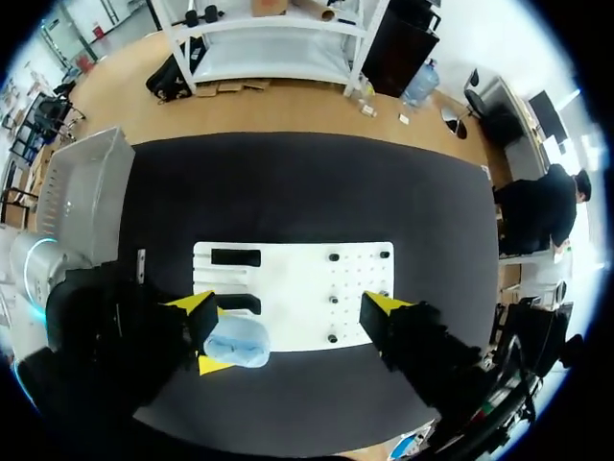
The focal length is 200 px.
Kindly provide the distance between the case at [238, 344] and point [303, 75]. [centimeters]
Answer:
143.3
Estimate depth: point [303, 75]. [centimeters]
Answer:
107.6
How much further away from here is point [348, 104] than point [268, 374], in centimeters?
Answer:
95.2
Of point [369, 180] and the case at [238, 344], which one is farther from the camera?
Answer:
point [369, 180]
What is the depth value of point [410, 278], in centimeters?
Answer:
28.8
I'd like the distance from the camera to point [392, 140]. [centimeters]
Answer:
117.2
How far is point [187, 97] from where the picture was taken, in centimeters?
Answer:
113.5
Point [268, 374] and point [410, 278]: distance, in centimeters?
Answer:
27.2
